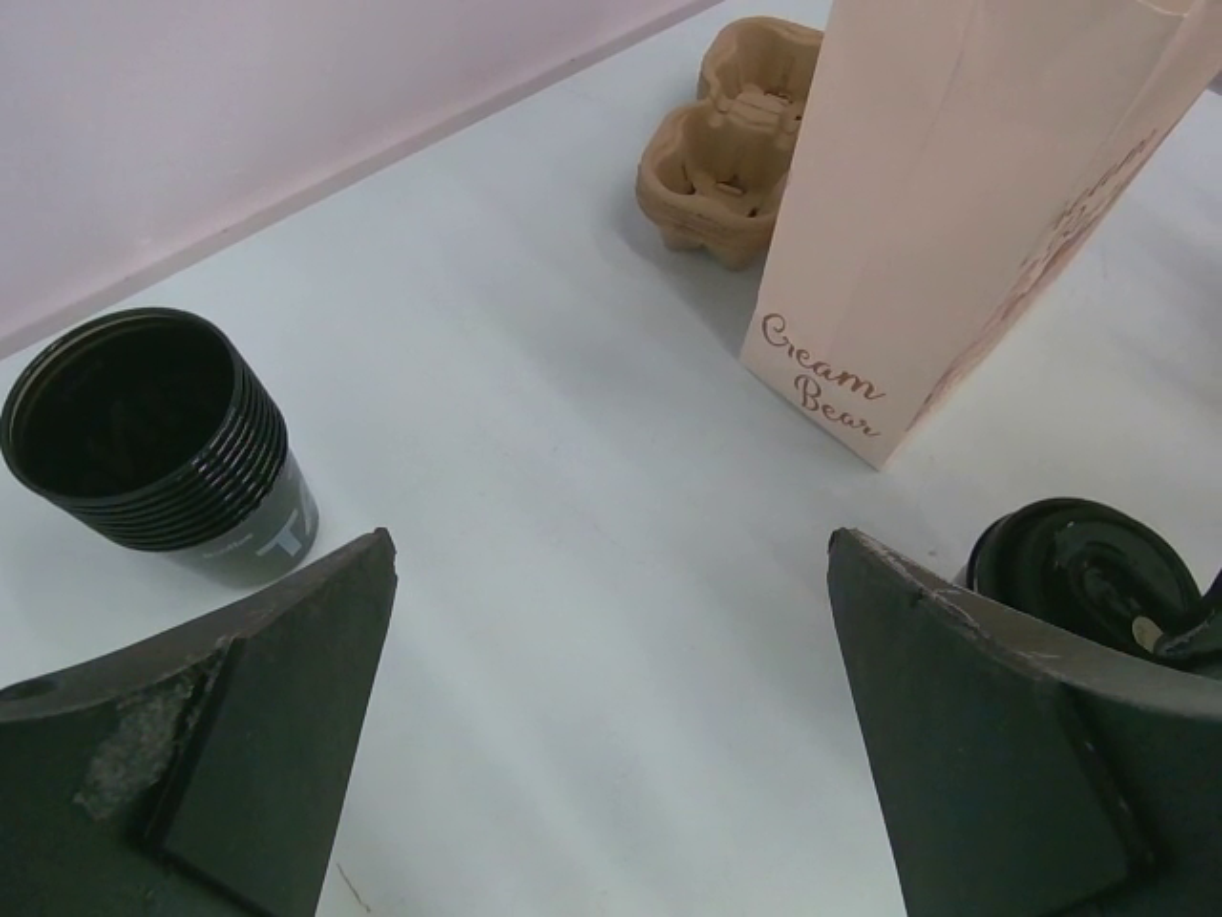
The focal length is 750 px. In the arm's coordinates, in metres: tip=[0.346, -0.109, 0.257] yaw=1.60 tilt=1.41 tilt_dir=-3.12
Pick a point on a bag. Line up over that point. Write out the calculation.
Bag: at (978, 132)
Where the gripper would land: (609, 753)
Offset right in the image ≈ 0.134 m
Offset up in the image ≈ 0.177 m
Image right, in the arm's axes = (cos(yaw), sin(yaw)) = (cos(1.60), sin(1.60)) = (-0.029, 1.000)
Image up, in the arm's axes = (-sin(yaw), cos(yaw)) = (-1.000, -0.029)
Move = offset right * image right + offset up * image up = 0.134 * (-0.029, 1.000) + 0.177 * (-1.000, -0.029) = (-0.181, 0.129) m
Goal = tip + move = (0.346, -0.109) + (-0.181, 0.129) = (0.165, 0.020) m
Length of the move = sqrt((-0.181)^2 + 0.129^2) = 0.222 m
Lined up already (within 0.02 m)? 0.222 >= 0.02, so no
